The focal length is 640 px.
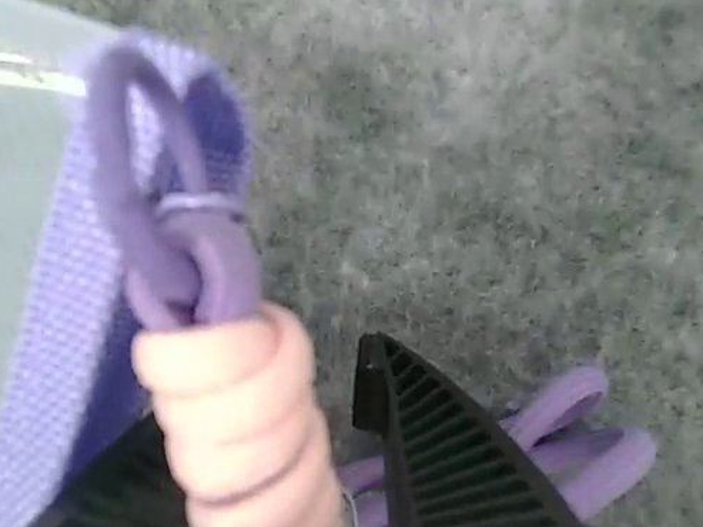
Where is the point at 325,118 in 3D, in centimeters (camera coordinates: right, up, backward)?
(-0.6, 3.2, -14.1)

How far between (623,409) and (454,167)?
0.199 feet

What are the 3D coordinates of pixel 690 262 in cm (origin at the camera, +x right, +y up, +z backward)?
(7.1, 0.0, -13.5)

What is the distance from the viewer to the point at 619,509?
0.129 metres

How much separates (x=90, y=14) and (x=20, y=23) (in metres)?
0.015

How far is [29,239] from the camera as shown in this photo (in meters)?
0.135

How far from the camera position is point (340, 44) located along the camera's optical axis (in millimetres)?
144

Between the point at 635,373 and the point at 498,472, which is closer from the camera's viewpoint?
the point at 498,472

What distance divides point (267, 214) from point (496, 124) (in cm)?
5.4

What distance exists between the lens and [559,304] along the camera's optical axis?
134 millimetres

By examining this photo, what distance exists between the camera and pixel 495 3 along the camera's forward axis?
14.3cm

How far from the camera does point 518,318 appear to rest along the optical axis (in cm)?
13.4

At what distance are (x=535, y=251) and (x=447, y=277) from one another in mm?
19

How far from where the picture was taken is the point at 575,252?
5.34 inches

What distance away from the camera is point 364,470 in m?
0.123

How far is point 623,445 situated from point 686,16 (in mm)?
95

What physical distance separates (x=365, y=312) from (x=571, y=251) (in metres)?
0.045

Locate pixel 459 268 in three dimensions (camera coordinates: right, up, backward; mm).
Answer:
(23, -1, -136)

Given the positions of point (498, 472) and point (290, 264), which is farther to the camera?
point (290, 264)

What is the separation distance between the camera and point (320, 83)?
14.3 cm

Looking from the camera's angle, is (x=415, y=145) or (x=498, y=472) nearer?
(x=498, y=472)
